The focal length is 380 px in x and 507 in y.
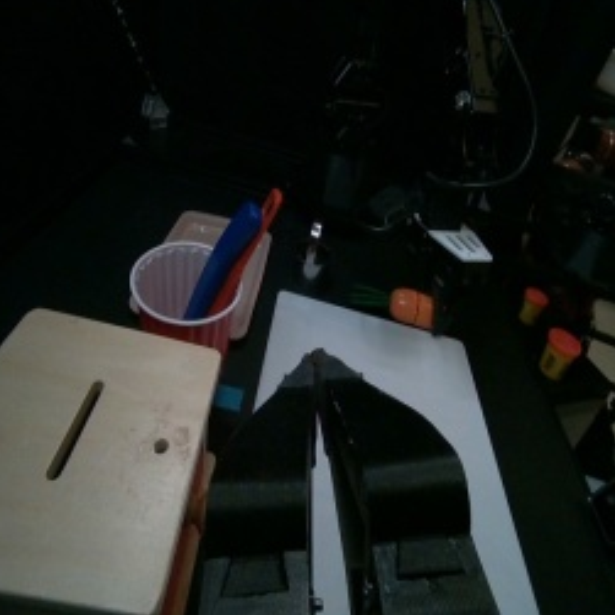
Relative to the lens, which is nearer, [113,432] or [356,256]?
[113,432]

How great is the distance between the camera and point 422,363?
0.505 metres

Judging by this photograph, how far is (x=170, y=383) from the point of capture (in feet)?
0.868

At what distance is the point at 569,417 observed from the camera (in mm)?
820

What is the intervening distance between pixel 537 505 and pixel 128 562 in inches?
15.67

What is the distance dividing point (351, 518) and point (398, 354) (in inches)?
16.35

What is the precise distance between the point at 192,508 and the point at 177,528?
0.059 m

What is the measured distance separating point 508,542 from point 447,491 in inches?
14.43

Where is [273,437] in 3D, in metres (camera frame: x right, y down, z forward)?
(-0.008, 0.022, 0.088)

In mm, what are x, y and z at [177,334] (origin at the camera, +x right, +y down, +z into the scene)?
(-107, 17, 311)

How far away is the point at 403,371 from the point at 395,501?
432 millimetres

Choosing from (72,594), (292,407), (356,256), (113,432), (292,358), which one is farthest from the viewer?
(356,256)

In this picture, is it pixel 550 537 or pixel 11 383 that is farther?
pixel 550 537

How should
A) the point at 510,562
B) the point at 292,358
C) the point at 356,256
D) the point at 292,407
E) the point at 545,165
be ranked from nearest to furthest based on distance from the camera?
the point at 292,407 → the point at 510,562 → the point at 292,358 → the point at 356,256 → the point at 545,165

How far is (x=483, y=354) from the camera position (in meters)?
0.549

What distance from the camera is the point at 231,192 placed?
696 mm

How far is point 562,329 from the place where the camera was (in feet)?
2.913

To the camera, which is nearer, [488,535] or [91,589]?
[91,589]

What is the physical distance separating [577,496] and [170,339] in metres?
0.444

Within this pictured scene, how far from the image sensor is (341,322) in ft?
1.720

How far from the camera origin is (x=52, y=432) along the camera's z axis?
0.227 meters

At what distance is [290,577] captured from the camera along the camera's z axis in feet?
0.224

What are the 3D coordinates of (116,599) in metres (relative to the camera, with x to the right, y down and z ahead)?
(-0.092, 0.106, 0.180)
